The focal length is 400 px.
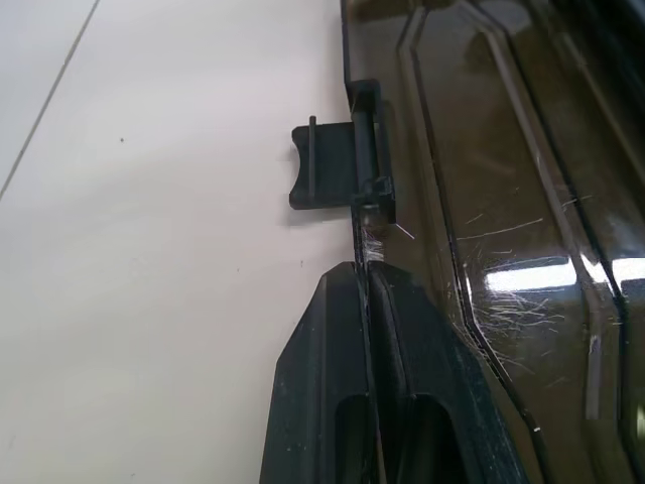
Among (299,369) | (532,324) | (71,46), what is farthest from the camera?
(71,46)

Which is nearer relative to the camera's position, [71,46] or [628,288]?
[628,288]

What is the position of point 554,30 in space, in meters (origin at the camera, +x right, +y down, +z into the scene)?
(0.085, -0.079, 0.144)

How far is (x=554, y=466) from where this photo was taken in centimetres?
8.0

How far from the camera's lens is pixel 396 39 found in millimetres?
154

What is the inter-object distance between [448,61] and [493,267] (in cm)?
8.5

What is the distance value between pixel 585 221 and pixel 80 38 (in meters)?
0.239

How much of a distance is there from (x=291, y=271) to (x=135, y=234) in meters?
0.056

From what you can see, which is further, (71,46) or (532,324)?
(71,46)

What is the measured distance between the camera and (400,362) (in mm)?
63

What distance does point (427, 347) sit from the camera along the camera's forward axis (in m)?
0.065

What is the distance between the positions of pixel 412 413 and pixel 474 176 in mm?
81

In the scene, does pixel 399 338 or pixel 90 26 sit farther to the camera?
pixel 90 26

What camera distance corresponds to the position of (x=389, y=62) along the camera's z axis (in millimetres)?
149

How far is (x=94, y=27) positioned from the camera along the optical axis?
20.3 cm

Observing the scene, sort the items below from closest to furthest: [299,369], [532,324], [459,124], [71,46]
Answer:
1. [299,369]
2. [532,324]
3. [459,124]
4. [71,46]

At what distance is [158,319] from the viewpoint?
115 millimetres

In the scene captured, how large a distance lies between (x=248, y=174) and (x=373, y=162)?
0.045m

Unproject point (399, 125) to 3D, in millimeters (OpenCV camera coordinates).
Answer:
(26, -40, 133)

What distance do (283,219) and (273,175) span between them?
0.73 inches

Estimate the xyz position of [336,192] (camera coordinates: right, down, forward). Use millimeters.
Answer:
(4, -16, 118)

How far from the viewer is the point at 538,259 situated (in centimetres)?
10.3

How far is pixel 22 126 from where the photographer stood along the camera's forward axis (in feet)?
0.568
